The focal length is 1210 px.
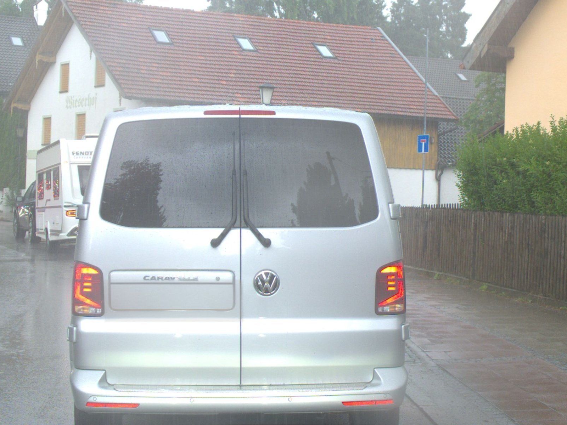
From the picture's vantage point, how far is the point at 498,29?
2265 cm

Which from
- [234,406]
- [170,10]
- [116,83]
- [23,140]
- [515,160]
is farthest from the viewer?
[23,140]

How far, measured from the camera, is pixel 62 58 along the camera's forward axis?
53.8 metres

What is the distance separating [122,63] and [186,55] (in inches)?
128

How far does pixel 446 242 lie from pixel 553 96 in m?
4.63

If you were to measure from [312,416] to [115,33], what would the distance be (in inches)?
1746

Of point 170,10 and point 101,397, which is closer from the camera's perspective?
point 101,397

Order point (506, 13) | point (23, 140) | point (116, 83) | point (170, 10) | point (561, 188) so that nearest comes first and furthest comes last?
point (561, 188) < point (506, 13) < point (116, 83) < point (170, 10) < point (23, 140)

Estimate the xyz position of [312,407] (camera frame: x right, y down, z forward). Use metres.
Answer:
(0.15, 0.99, 6.19)

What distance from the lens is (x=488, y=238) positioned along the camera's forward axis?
17308mm

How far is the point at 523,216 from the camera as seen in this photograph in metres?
16.0

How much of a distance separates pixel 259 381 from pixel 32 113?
53643 mm

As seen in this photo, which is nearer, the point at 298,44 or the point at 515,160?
the point at 515,160

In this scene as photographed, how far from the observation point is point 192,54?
49.6 meters

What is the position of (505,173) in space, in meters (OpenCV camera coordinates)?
(3.06, -0.54, 16.74)

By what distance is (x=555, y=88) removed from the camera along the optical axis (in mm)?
22211

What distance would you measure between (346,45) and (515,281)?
3950cm

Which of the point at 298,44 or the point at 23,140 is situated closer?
the point at 298,44

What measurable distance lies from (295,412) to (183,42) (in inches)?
1781

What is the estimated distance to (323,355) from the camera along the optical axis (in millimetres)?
6224

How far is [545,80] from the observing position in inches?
885

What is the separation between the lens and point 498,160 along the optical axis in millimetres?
16979

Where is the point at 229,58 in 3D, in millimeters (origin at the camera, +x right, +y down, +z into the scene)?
(-2241, -6341, 50277)
